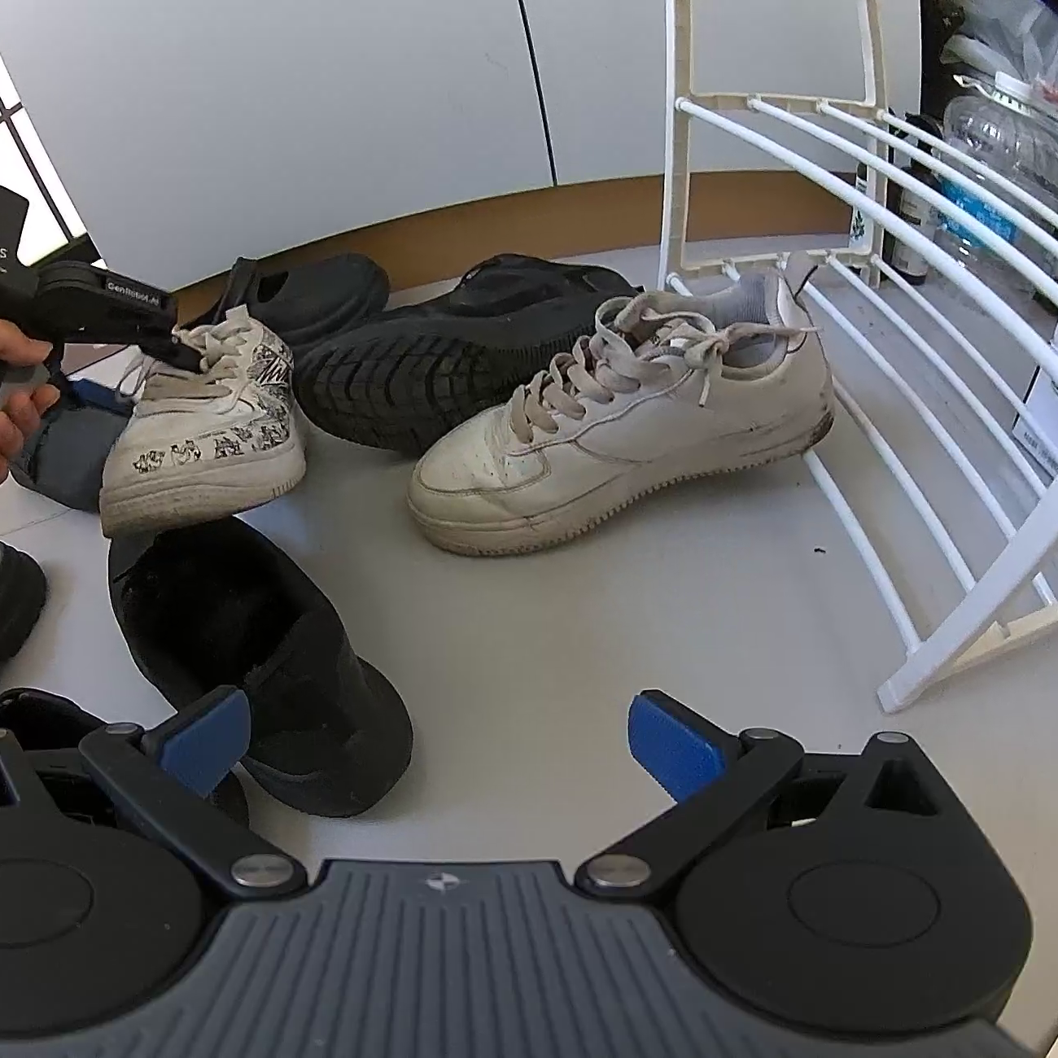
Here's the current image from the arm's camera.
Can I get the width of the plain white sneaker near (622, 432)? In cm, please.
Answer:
10.8
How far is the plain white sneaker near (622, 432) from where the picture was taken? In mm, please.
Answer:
320
